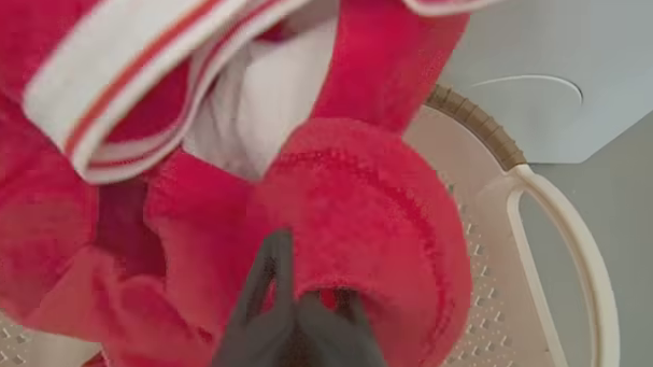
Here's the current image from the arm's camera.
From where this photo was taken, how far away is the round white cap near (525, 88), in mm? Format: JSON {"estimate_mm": 317}
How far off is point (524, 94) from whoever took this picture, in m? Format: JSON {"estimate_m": 0.322}
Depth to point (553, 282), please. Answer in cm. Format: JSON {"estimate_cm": 38.0}
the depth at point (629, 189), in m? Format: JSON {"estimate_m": 0.427}
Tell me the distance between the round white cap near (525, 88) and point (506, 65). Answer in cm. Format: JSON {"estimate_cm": 3.5}
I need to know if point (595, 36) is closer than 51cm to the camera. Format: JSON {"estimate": true}
